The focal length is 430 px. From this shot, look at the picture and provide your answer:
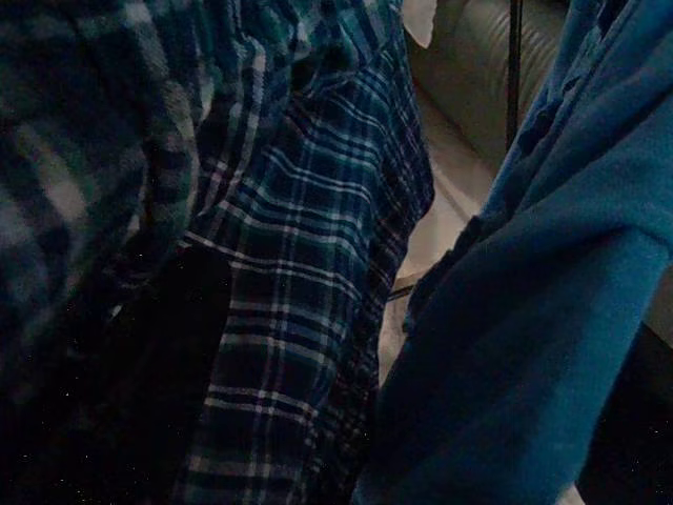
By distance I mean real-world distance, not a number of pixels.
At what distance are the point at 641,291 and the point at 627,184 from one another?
0.019m

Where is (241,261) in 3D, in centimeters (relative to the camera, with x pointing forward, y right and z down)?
(11.0, -2.5, 0.3)

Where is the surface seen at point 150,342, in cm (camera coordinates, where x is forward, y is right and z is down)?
(6.8, -3.0, 1.5)

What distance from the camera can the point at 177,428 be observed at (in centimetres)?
6.4

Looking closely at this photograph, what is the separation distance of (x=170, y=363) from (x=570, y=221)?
0.072 metres

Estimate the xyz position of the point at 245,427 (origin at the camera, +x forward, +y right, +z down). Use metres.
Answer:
(0.094, -0.021, 0.039)

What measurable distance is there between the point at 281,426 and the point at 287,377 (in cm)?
1.1

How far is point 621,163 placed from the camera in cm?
7.8

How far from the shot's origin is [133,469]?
6.1 cm

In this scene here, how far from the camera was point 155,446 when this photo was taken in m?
0.062

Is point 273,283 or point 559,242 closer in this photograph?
point 559,242

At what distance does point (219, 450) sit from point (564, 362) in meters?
0.072

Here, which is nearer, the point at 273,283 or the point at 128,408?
the point at 128,408

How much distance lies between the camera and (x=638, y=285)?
6.9cm

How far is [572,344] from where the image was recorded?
6.8 cm

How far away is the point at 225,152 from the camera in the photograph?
103 millimetres

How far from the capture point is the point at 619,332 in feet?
0.219

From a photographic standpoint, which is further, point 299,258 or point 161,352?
point 299,258

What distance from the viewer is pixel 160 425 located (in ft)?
0.209

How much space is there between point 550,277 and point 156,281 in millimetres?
71
